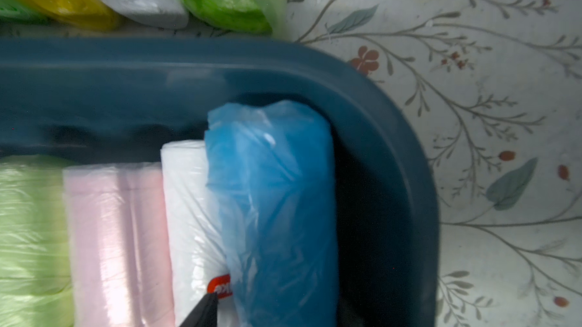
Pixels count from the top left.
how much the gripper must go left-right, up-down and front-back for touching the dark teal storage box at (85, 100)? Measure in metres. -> Left by 0.080 meters, then up by 0.076 meters, then forward by 0.030 meters.
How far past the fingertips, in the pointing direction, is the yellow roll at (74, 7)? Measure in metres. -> 0.076 meters.
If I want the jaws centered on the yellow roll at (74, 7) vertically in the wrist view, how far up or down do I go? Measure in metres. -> Up by 0.113 meters.
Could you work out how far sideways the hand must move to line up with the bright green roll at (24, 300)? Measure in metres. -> Left by 0.115 meters.
